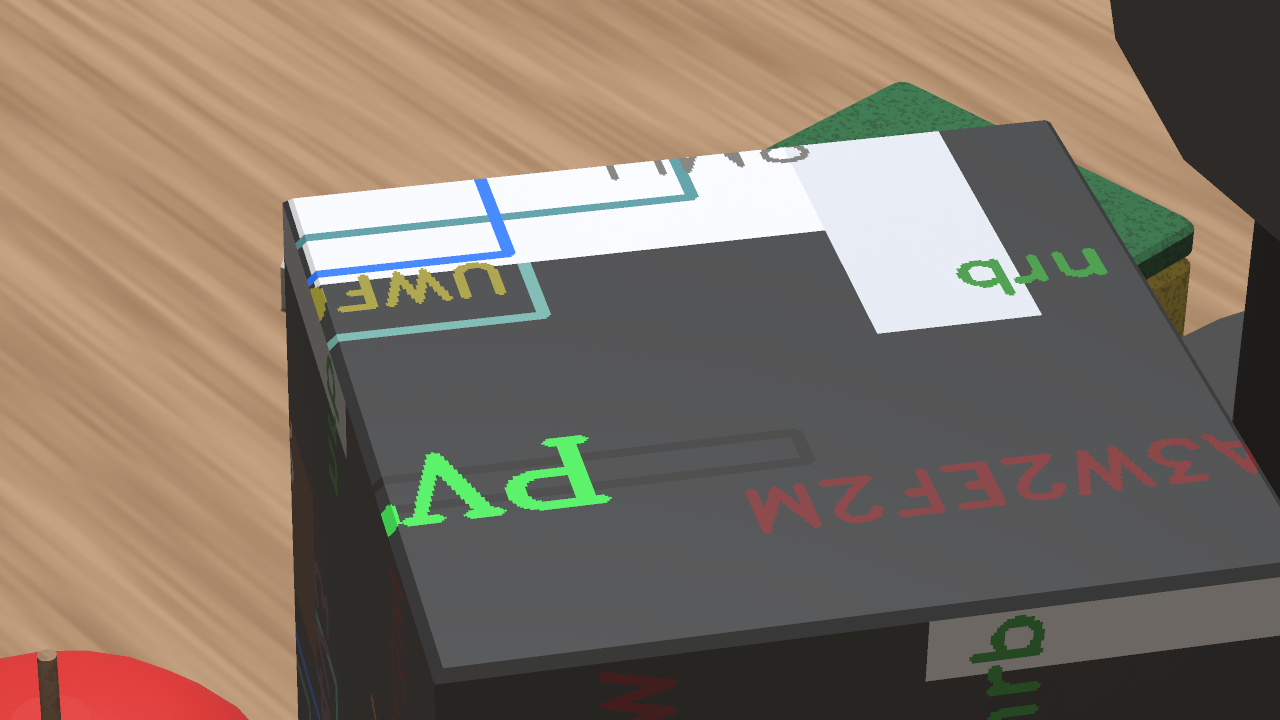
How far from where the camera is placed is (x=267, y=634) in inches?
26.88

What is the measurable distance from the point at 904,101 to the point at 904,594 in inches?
16.20

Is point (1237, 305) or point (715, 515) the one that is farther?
point (1237, 305)

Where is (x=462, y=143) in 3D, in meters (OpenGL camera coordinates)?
(-0.032, 0.039, -0.807)

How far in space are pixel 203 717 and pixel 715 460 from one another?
232 mm

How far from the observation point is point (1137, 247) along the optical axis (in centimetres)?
70.4

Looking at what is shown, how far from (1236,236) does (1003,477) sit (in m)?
0.445

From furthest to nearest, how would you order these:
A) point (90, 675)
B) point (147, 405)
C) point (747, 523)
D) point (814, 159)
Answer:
point (147, 405) > point (90, 675) > point (814, 159) > point (747, 523)

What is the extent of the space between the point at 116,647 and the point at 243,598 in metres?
0.023

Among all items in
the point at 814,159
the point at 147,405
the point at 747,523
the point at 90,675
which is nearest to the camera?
the point at 747,523

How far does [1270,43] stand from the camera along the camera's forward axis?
58.9 centimetres

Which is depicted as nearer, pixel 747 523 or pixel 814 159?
pixel 747 523

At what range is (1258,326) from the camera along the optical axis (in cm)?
64.3

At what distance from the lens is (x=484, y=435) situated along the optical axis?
0.352 metres

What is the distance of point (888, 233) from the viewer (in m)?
0.378

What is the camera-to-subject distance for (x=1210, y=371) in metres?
0.686

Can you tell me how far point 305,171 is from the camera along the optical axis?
31.42 inches

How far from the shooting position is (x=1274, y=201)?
600 mm

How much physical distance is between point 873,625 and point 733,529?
0.015 meters

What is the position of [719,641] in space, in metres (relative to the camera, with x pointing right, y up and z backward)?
(0.006, -0.021, -0.330)

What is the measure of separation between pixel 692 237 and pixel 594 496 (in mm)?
39

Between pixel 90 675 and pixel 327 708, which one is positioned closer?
pixel 327 708

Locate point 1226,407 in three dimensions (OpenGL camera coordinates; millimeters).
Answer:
(90, -7, -677)
